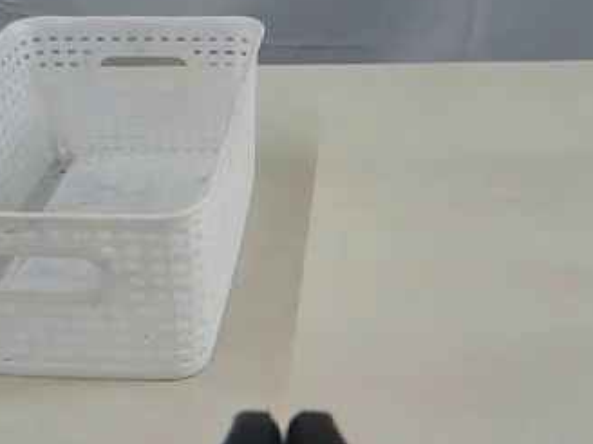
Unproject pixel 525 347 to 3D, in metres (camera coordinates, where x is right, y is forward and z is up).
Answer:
(0.102, 0.403, -0.056)

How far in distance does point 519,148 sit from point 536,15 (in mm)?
497

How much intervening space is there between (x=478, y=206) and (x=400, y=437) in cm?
18.2

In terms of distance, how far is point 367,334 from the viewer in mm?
412

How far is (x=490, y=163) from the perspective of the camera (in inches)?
21.33

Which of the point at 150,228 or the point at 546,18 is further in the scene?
the point at 546,18

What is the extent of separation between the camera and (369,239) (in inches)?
18.77

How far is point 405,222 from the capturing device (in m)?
0.489

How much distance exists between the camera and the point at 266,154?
1.840 ft

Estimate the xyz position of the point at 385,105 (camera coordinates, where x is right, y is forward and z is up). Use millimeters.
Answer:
(61, 615, 79)

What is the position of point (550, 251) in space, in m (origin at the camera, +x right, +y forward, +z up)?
(0.130, 0.464, -0.016)

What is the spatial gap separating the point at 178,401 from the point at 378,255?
14.1 centimetres

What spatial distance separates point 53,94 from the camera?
528 mm

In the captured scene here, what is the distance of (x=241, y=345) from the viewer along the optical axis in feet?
1.334

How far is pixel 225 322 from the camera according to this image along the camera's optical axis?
422 mm

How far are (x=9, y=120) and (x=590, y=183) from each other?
1.080ft

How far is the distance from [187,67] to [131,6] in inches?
20.45

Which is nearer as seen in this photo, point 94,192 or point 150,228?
point 150,228

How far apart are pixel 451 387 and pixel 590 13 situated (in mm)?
726

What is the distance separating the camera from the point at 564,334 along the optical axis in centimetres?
40.9

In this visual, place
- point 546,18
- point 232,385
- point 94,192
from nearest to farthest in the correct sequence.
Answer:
point 232,385, point 94,192, point 546,18

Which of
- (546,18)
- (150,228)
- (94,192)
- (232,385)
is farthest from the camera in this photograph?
(546,18)

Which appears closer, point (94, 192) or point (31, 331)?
point (31, 331)
